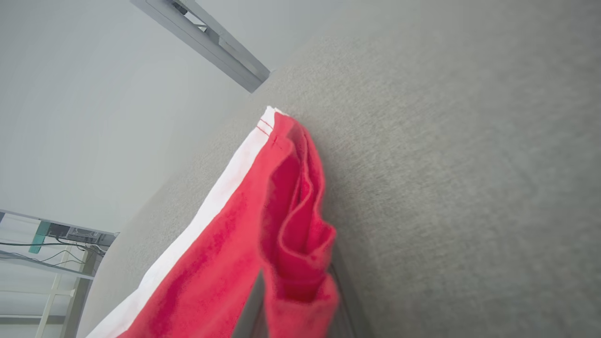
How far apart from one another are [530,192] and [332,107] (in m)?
0.121

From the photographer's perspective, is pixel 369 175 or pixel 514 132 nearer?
pixel 514 132

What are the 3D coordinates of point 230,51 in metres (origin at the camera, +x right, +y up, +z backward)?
(-0.140, 0.243, -0.478)

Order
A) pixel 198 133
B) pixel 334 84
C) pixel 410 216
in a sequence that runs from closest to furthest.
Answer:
pixel 410 216 → pixel 334 84 → pixel 198 133

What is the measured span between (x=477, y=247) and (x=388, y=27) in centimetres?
16.1

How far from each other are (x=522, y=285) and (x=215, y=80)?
1.874 ft

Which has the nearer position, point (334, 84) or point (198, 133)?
point (334, 84)

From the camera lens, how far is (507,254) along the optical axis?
0.074 m

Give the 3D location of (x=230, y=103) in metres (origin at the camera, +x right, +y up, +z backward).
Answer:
(-0.170, 0.161, -0.578)

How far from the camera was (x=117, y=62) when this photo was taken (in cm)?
46.6

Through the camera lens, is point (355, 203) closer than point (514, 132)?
No

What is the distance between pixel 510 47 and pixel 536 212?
0.078m

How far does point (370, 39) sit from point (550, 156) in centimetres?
14.4

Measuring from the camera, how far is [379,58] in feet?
0.526

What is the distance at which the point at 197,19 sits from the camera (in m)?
0.424

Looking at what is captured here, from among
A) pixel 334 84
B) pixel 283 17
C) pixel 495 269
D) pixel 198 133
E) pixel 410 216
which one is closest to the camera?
pixel 495 269

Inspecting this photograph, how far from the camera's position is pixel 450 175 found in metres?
0.096

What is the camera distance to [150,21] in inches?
16.35

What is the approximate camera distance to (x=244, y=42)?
1.539 feet

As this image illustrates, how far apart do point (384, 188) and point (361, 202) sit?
0.045ft

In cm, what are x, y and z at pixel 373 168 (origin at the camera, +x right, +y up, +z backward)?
(4.0, 0.0, -12.2)

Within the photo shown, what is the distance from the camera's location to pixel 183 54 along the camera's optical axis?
1.532 feet

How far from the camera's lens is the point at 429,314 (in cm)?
8.1
